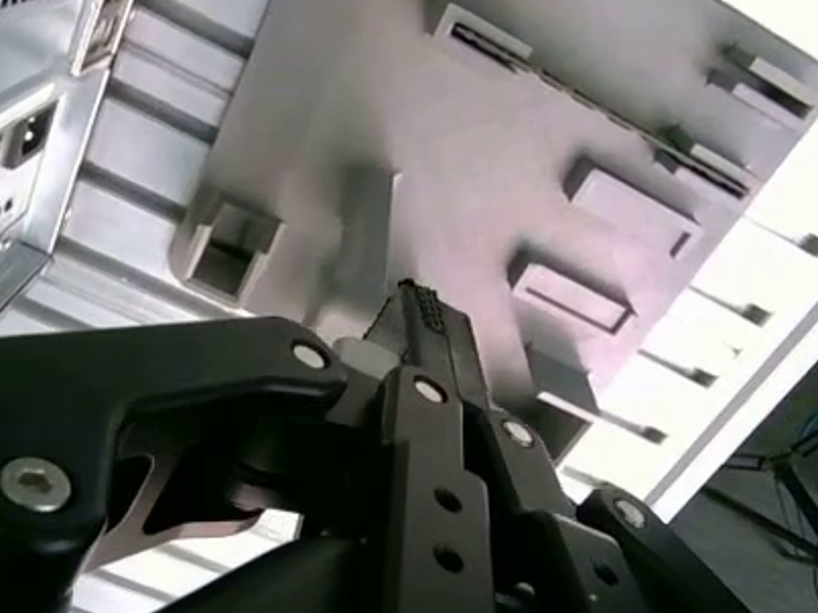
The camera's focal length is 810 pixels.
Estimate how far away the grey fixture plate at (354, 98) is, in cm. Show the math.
True size: about 21.5 cm
Edges: (254, 48), (718, 237)
Size in the image = sqrt((718 - 254)^2 + (237 - 48)^2) = 501 px
Distance from the camera = focal length * true size / size in the image = 810 * 21.5 / 501 = 34.8 cm
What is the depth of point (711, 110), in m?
0.33
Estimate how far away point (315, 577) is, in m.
0.09
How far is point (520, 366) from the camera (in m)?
0.39
